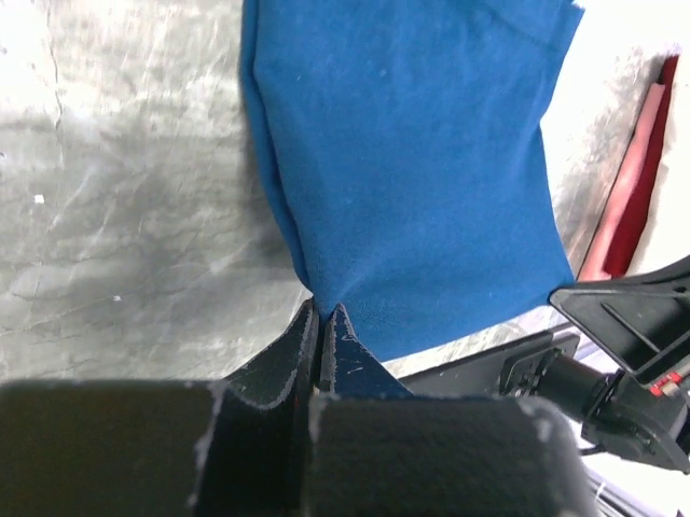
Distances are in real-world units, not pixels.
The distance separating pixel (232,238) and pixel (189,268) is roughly 2.2 cm.
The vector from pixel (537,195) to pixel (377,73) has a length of 16.2 cm.
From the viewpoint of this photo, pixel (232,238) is 18.3 cm away.
